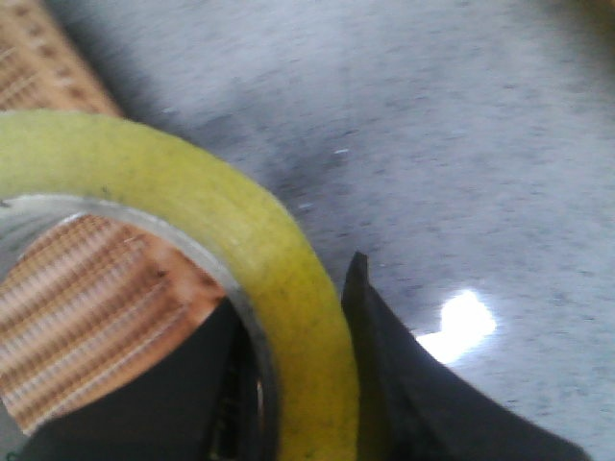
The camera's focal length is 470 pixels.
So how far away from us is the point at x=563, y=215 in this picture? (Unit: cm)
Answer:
23.8 centimetres
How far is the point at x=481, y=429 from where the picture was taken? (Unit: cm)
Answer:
6.4 centimetres
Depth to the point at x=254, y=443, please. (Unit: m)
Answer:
0.094 metres
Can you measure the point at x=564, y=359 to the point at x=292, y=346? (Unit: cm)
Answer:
19.3 centimetres
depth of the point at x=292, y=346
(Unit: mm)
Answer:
93 millimetres
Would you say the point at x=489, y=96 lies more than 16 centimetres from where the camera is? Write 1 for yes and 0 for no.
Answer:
1
